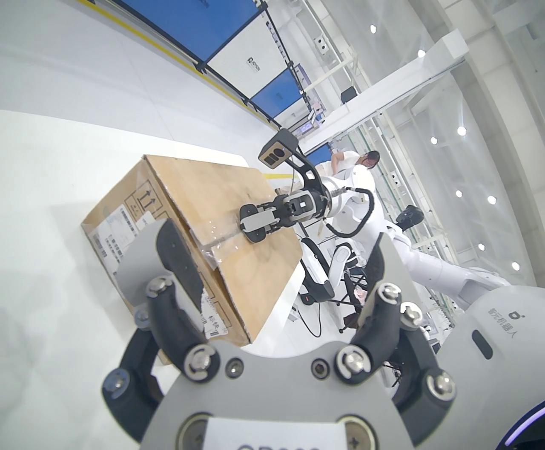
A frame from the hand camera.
Question: Compute the depth of the closed cardboard box at (199, 187) in camera coordinates. (in m)
Answer: 0.26 m

Question: In this picture, how far from the camera is pixel (141, 339), in m?
Answer: 0.07 m

Question: I'd like to know the distance between the closed cardboard box at (199, 187) and pixel (431, 108). (in m)
Answer: 7.60 m

Question: Let me know the depth of pixel (493, 258). (in m)
Answer: 5.36 m

Question: Estimate the distance from the camera to pixel (253, 212). (in m)
Answer: 0.31 m

Question: Is it pixel (333, 315) or pixel (431, 108) that's farther from the camera?
Answer: Pixel (431, 108)

